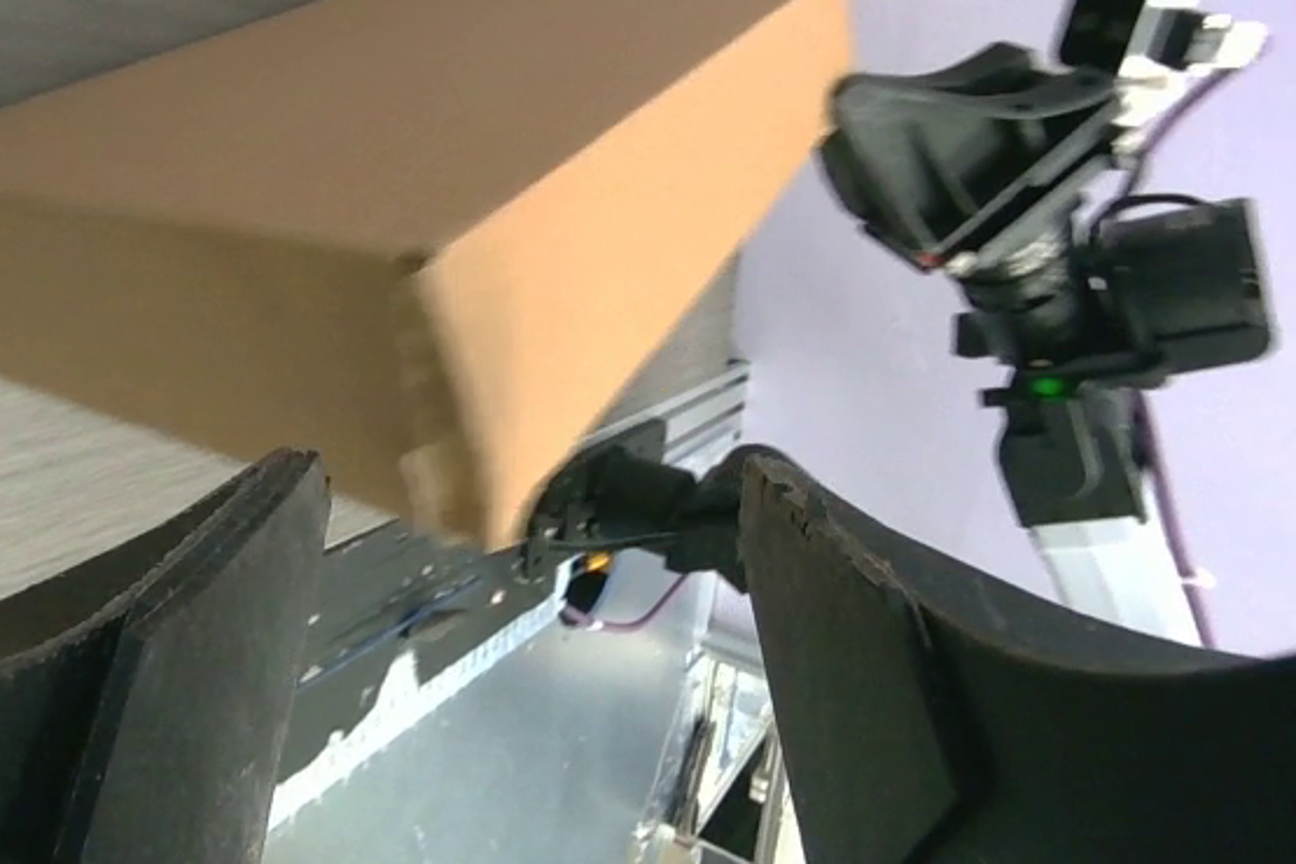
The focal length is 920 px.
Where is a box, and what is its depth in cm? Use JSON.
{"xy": [386, 227], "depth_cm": 16.1}
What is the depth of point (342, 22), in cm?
30.7
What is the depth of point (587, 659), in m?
0.71
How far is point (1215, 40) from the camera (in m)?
0.38
